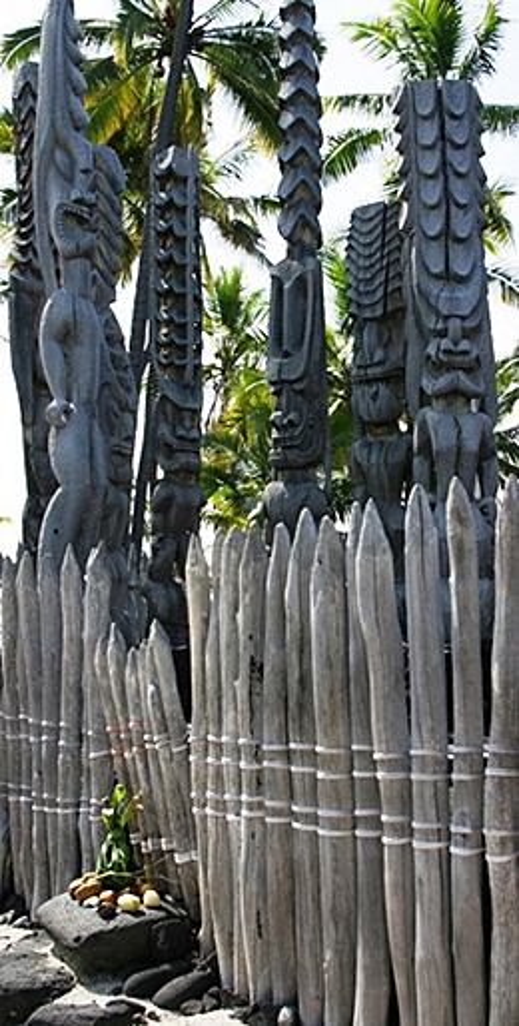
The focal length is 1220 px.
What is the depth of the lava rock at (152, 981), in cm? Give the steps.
Edges: (122, 993), (191, 967)
Actual span: about 30.2 cm
Span in the image = sqrt((191 - 122)^2 + (993 - 967)^2) = 74 px
Distance = focal length * actual span / span in the image = 1220 * 30.2 / 74 = 497.9 cm
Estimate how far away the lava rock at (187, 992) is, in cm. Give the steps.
Edges: (154, 1005), (214, 975)
Actual span: about 26.9 cm
Span in the image = sqrt((214 - 154)^2 + (1005 - 975)^2) = 67 px
Distance = focal length * actual span / span in the image = 1220 * 26.9 / 67 = 489.8 cm
